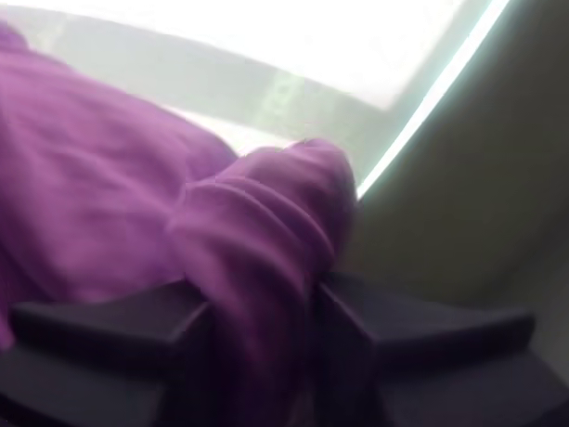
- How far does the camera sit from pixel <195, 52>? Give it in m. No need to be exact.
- Along the camera's viewing axis, pixel <195, 52> is 0.31 meters out.
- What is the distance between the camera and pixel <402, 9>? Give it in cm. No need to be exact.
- Pixel <402, 9> lies at roughly 30 centimeters from the camera.
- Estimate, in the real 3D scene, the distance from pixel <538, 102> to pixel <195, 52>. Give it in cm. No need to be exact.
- The vector from pixel <538, 102> to pixel <195, 52> has a length of 58 centimeters.
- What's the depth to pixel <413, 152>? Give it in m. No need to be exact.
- From the lens, pixel <413, 152> is about 0.47 meters away.
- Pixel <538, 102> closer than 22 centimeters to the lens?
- Nope
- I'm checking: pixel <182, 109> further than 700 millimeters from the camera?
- Nope
